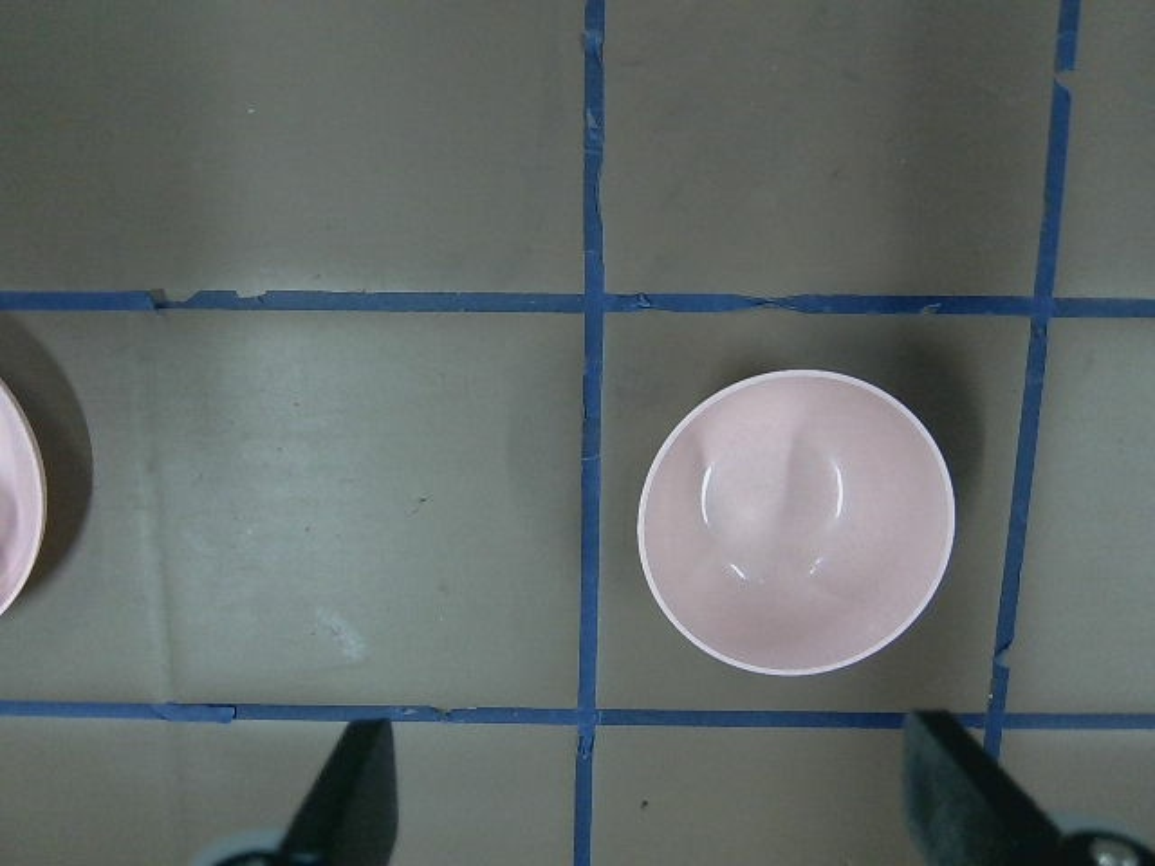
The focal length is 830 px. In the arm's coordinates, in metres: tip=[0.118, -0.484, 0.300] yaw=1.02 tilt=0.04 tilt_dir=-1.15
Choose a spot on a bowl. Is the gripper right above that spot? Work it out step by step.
Bowl: pixel (798, 524)
Going straight down, the gripper lands at: (615, 471)
Offset right in the image ≈ 0.100 m
Offset up in the image ≈ -0.030 m
Image right, in the arm's axes = (cos(yaw), sin(yaw)) = (cos(1.02), sin(1.02)) = (0.523, 0.852)
Image up, in the arm's axes = (-sin(yaw), cos(yaw)) = (-0.852, 0.523)
Move = offset right · image right + offset up · image up = 0.100 · (0.523, 0.852) + (-0.030) · (-0.852, 0.523) = (0.078, 0.070) m
New position = tip + move = (0.118, -0.484) + (0.078, 0.070) = (0.196, -0.414) m
Distance to move = √(0.078² + 0.070²) = 0.105 m
Lined up (within 0.02 m)? 0.105 ≥ 0.02, so no
